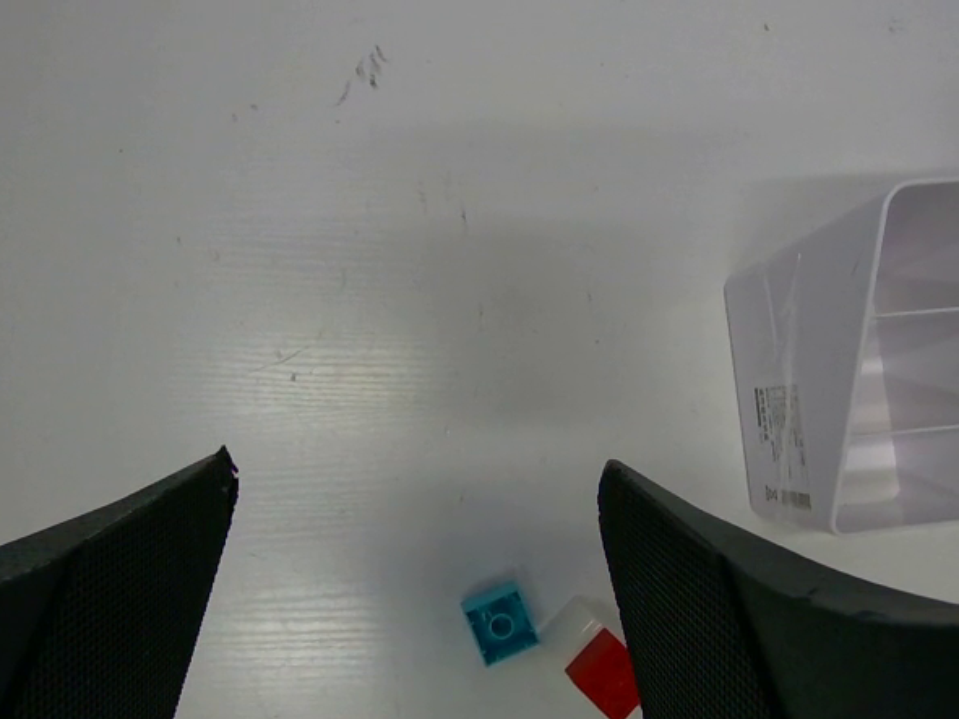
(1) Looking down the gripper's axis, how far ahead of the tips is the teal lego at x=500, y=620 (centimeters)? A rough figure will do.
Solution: The teal lego at x=500, y=620: 4 centimeters.
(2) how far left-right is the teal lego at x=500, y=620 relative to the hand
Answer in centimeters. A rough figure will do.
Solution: Looks like 4 centimeters to the right.
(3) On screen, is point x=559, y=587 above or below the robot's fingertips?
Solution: In the image, point x=559, y=587 is below the robot's fingertips.
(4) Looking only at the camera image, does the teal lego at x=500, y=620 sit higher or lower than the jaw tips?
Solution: In the camera image, the teal lego at x=500, y=620 appears lower than the jaw tips.
